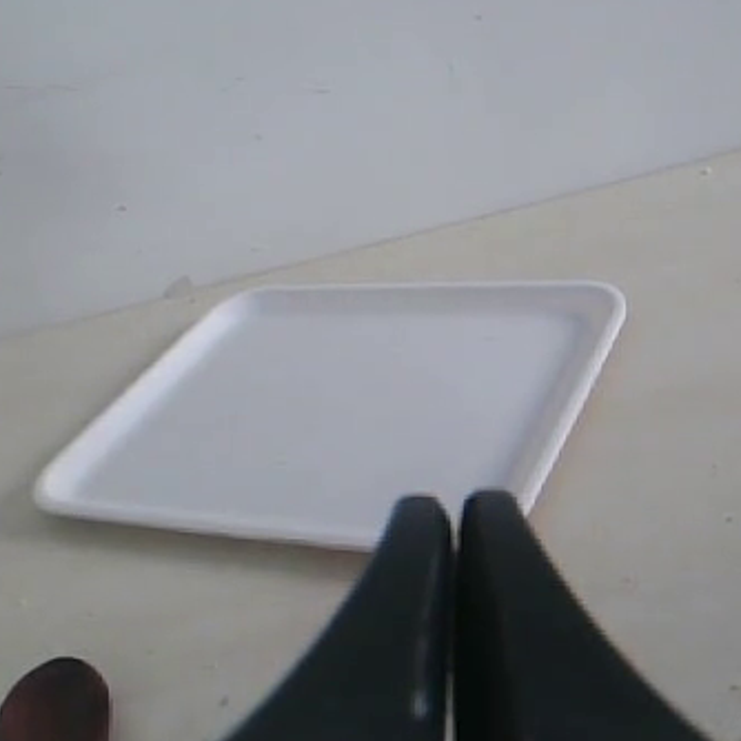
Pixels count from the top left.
How far away does the spoon sit from the point where this was shot?
Answer: 388 millimeters
What's the left-right and up-down distance between where the gripper is pointing and the spoon?
Answer: 140 millimeters to the left and 210 millimeters down
